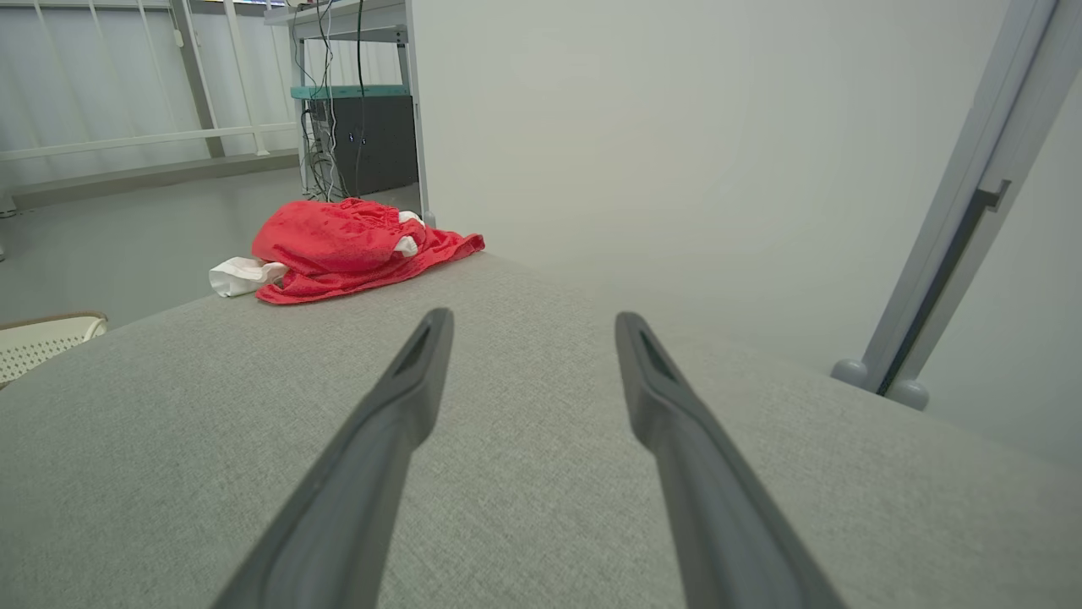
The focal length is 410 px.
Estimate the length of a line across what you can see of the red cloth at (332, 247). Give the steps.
Real span ≈ 24.0 cm
Opposite edges: (259, 257), (450, 231)
Span in the image = √((450 - 259)² + (257 - 231)²) = 193 px
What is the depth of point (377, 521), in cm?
6.4
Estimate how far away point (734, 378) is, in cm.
33.0
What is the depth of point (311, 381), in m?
0.304
